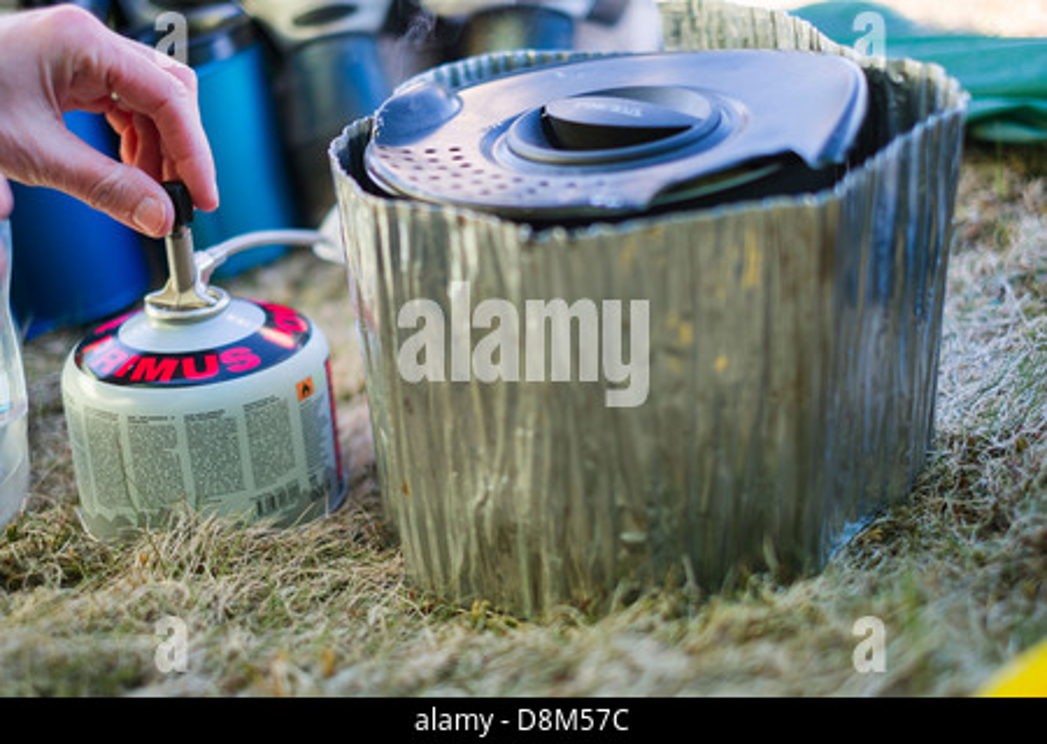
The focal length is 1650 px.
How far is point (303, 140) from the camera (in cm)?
99.5
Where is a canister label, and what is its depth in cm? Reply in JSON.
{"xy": [198, 361], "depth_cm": 67.9}
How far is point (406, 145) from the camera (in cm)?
62.5
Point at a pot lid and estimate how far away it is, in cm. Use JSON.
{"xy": [617, 131], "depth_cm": 59.8}
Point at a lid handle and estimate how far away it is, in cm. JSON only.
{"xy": [610, 122], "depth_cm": 59.9}
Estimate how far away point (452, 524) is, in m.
0.62
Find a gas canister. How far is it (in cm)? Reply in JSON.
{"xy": [203, 403], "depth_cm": 66.8}
